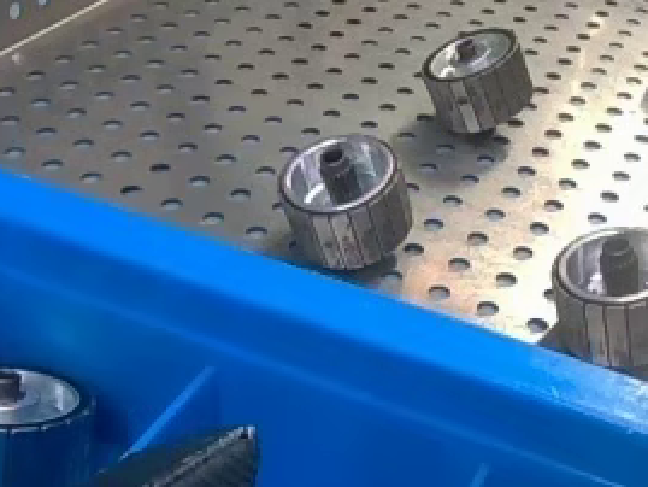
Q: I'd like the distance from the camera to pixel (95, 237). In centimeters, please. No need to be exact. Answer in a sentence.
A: It's roughly 19 cm from the lens.
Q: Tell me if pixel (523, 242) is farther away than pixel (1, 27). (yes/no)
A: No.
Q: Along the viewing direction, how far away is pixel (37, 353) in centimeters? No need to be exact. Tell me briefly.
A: 21 cm.
